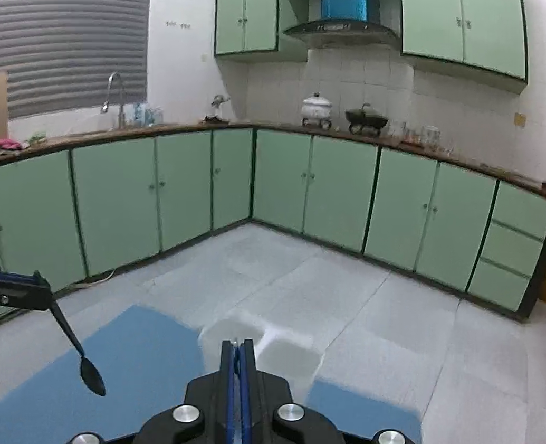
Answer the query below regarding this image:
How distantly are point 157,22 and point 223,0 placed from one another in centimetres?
66.9

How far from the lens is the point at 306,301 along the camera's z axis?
1616mm

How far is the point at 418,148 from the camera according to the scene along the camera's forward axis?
1.775 metres

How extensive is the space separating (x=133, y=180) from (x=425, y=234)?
1.700 m

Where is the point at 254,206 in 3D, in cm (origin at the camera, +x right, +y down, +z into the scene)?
(-14.8, -12.1, 256.1)

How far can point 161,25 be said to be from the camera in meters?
2.037

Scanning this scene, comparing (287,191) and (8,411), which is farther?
(287,191)

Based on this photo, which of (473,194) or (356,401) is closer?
(356,401)

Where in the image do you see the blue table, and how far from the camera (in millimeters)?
(141, 356), 485 millimeters

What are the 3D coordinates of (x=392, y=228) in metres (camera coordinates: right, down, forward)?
(0.747, 0.027, 1.938)

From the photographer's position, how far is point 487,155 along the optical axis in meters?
1.895

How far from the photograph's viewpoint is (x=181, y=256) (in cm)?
196.1

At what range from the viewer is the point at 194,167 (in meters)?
1.970

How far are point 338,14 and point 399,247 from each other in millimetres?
1681

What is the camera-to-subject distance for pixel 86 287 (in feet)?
5.002

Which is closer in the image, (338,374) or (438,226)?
(338,374)

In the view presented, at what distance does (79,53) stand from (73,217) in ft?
3.719

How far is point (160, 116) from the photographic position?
220.1 centimetres
